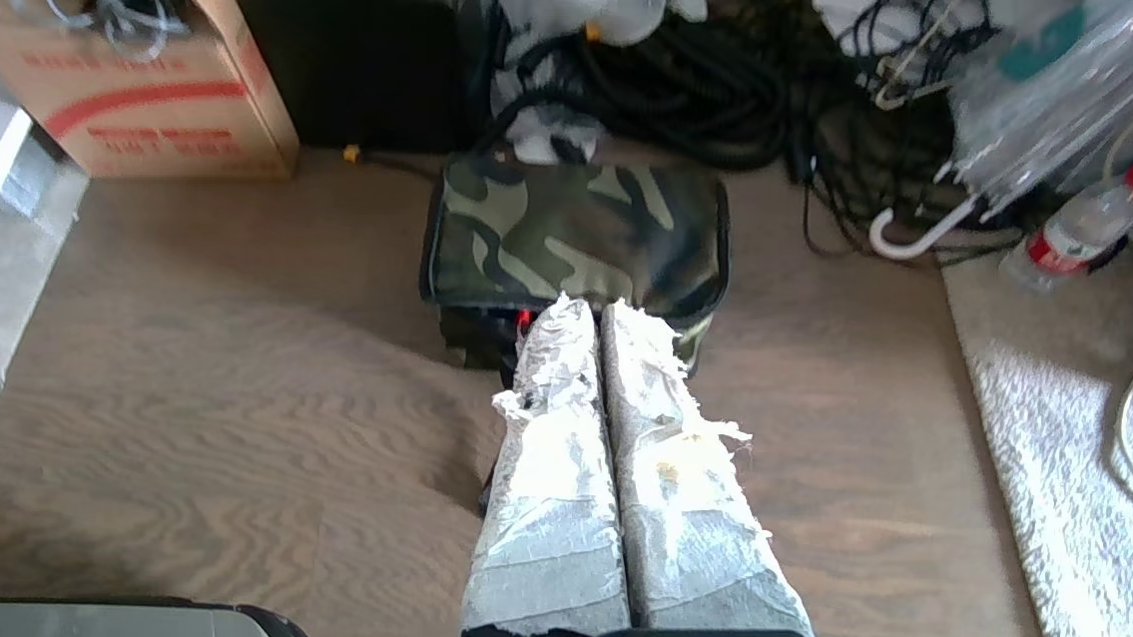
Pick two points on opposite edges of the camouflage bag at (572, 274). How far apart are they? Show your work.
Actual size: about 30.4 cm
Edges: (422, 265), (726, 284)
Size in pixels = sqrt((726 - 422)^2 + (284 - 265)^2) = 305 px
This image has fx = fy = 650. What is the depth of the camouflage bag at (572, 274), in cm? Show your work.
Distance from the camera = focal length * actual size / size in pixels = 650 * 30.4 / 305 = 64.8 cm
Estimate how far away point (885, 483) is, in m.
0.716
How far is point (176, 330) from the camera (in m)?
0.820
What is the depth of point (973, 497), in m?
0.708
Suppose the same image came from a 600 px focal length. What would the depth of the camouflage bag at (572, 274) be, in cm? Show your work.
Distance from the camera = focal length * actual size / size in pixels = 600 * 30.4 / 305 = 59.8 cm
